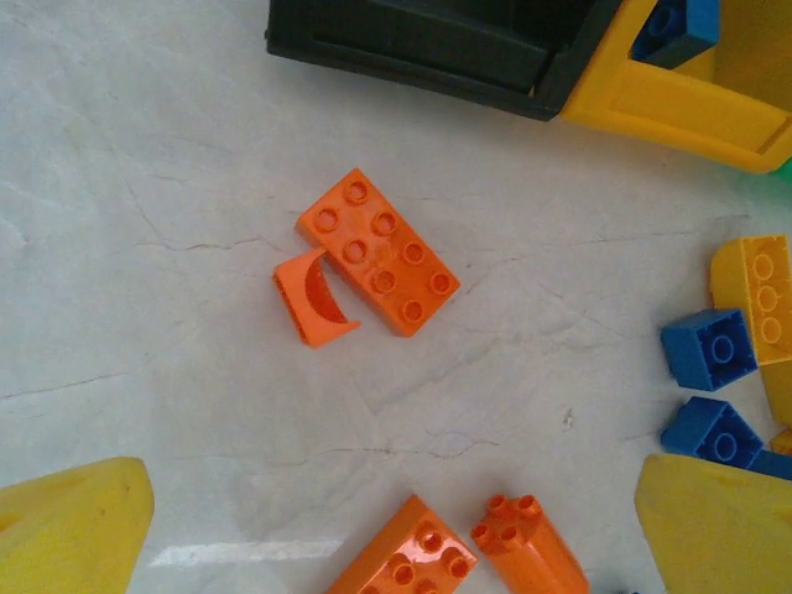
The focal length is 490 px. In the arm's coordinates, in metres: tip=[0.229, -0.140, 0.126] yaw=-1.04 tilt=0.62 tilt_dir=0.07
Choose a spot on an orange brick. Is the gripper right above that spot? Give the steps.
Orange brick: at (402, 563)
Spot straight below the gripper: (307, 409)
Error right in the image: about 0.033 m
Error up in the image: about -0.056 m
Image right, in the arm's axes = (cos(yaw), sin(yaw)) = (cos(-1.04), sin(-1.04)) = (0.506, -0.862)
Image up, in the arm's axes = (-sin(yaw), cos(yaw)) = (0.862, 0.506)
Move = error right * image right + error up * image up = 0.033 * (0.506, -0.862) + (-0.056) * (0.862, 0.506) = (-0.032, -0.057) m
Goal = tip + move = (0.229, -0.140) + (-0.032, -0.057) = (0.197, -0.197) m
Length of the move = sqrt((-0.032)^2 + (-0.057)^2) = 0.065 m
Lined up (within 0.02 m)? 0.065 >= 0.02, so no
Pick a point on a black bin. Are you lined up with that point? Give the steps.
Black bin: at (421, 51)
Spot straight below the gripper: (307, 409)
Error right in the image: about 0.036 m
Error up in the image: about 0.136 m
Image right, in the arm's axes = (cos(yaw), sin(yaw)) = (cos(-1.04), sin(-1.04)) = (0.506, -0.862)
Image up, in the arm's axes = (-sin(yaw), cos(yaw)) = (0.862, 0.506)
Move = error right * image right + error up * image up = 0.036 * (0.506, -0.862) + 0.136 * (0.862, 0.506) = (0.135, 0.038) m
Goal = tip + move = (0.229, -0.140) + (0.135, 0.038) = (0.364, -0.102) m
Length of the move = sqrt(0.135^2 + 0.038^2) = 0.140 m
Lined up (within 0.02 m)? 0.140 >= 0.02, so no
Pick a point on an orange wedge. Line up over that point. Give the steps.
Orange wedge: at (526, 550)
Spot straight below the gripper: (307, 409)
Error right in the image: about 0.081 m
Error up in the image: about -0.054 m
Image right, in the arm's axes = (cos(yaw), sin(yaw)) = (cos(-1.04), sin(-1.04)) = (0.506, -0.862)
Image up, in the arm's axes = (-sin(yaw), cos(yaw)) = (0.862, 0.506)
Move = error right * image right + error up * image up = 0.081 * (0.506, -0.862) + (-0.054) * (0.862, 0.506) = (-0.006, -0.097) m
Goal = tip + move = (0.229, -0.140) + (-0.006, -0.097) = (0.223, -0.237) m
Length of the move = sqrt((-0.006)^2 + (-0.097)^2) = 0.097 m
Lined up to begin with (within 0.02 m)? 0.097 >= 0.02, so no
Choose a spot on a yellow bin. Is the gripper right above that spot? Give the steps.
Yellow bin: at (668, 104)
Spot straight below the gripper: (307, 409)
Error right in the image: about 0.144 m
Error up in the image: about 0.127 m
Image right, in the arm's axes = (cos(yaw), sin(yaw)) = (cos(-1.04), sin(-1.04)) = (0.506, -0.862)
Image up, in the arm's axes = (-sin(yaw), cos(yaw)) = (0.862, 0.506)
Move = error right * image right + error up * image up = 0.144 * (0.506, -0.862) + 0.127 * (0.862, 0.506) = (0.182, -0.060) m
Goal = tip + move = (0.229, -0.140) + (0.182, -0.060) = (0.411, -0.200) m
Length of the move = sqrt(0.182^2 + (-0.060)^2) = 0.192 m
Lined up (within 0.02 m)? 0.192 >= 0.02, so no
